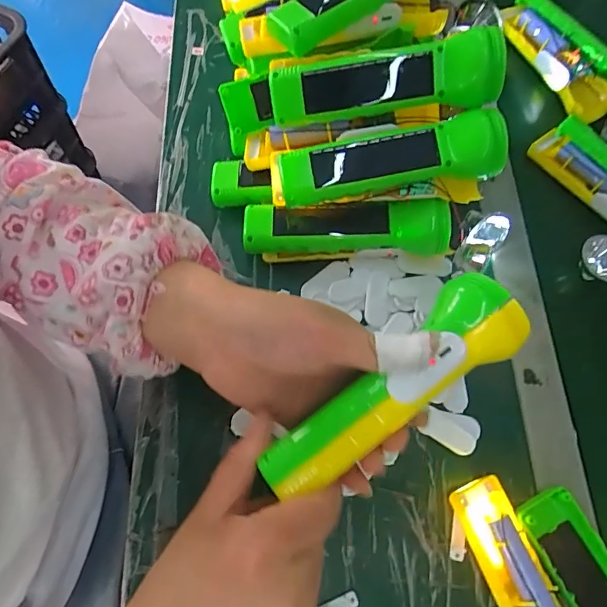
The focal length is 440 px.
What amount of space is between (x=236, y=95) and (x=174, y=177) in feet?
0.32

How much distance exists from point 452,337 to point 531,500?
171 mm

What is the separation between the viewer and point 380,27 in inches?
13.31

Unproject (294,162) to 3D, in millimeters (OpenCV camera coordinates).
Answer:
(-6, -104, 326)

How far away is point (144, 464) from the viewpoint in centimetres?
32.2

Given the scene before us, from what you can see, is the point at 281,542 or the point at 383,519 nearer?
the point at 281,542

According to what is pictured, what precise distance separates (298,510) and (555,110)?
498 millimetres

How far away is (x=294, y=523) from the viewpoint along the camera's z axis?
0.660ft

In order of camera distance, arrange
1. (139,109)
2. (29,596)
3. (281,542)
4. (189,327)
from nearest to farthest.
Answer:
(281,542), (189,327), (29,596), (139,109)

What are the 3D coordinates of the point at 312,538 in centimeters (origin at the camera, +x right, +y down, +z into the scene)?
(0.4, 11.0, 20.6)

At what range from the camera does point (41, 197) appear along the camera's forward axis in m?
0.27

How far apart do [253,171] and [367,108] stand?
10.6 centimetres

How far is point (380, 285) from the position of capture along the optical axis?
0.36m

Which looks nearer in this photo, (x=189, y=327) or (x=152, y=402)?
(x=189, y=327)

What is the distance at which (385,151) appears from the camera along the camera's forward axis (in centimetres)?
32.9

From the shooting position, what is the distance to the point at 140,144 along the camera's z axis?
3.171ft

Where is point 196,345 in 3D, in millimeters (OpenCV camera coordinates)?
(-57, 23, 235)

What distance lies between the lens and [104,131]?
978mm

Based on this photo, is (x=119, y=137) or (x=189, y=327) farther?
(x=119, y=137)

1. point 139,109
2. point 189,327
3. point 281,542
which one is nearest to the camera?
point 281,542

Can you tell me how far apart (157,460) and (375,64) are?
1.063 feet

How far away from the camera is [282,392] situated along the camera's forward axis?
0.785 ft

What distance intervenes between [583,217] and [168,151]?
1.318ft
